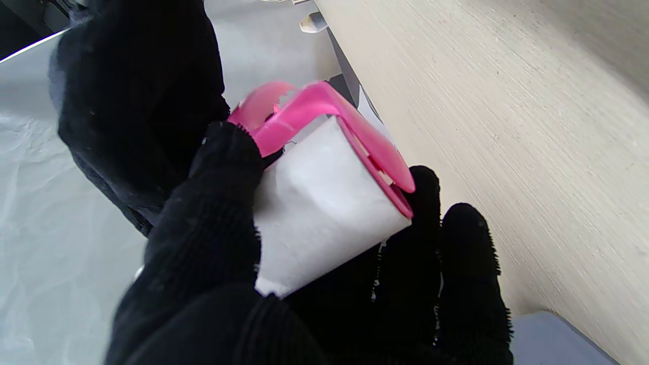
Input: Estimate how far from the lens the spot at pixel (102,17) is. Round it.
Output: Maybe 11 cm.
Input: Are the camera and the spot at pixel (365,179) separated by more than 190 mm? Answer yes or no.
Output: no
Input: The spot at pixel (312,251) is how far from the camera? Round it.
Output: Roughly 10 cm.
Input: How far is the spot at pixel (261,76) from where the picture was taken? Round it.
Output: I'd estimate 77 cm.
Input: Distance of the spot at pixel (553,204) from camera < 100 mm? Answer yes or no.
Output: no
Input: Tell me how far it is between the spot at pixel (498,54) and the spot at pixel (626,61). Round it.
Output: roughly 9 cm
